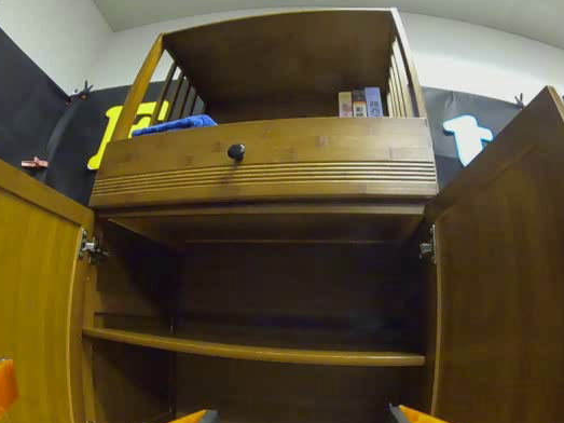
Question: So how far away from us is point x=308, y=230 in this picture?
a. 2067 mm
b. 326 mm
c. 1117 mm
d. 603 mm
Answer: d

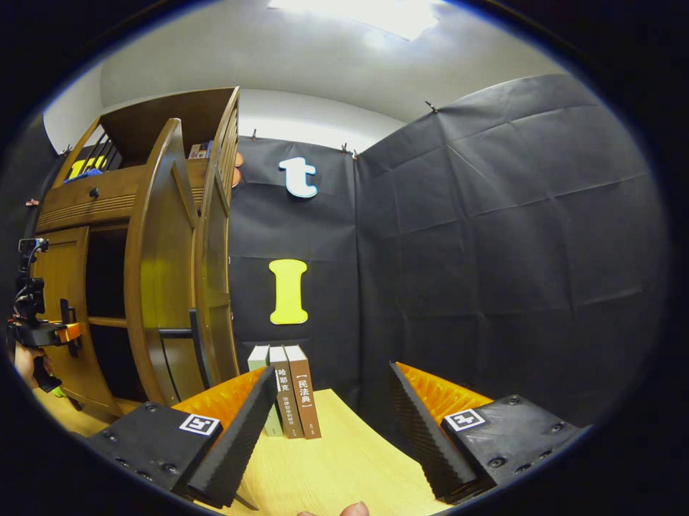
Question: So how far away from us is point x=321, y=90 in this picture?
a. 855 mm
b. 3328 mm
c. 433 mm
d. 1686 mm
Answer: d

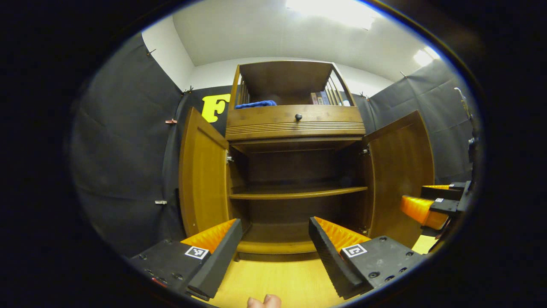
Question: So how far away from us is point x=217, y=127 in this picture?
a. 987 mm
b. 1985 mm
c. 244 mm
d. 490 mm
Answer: a

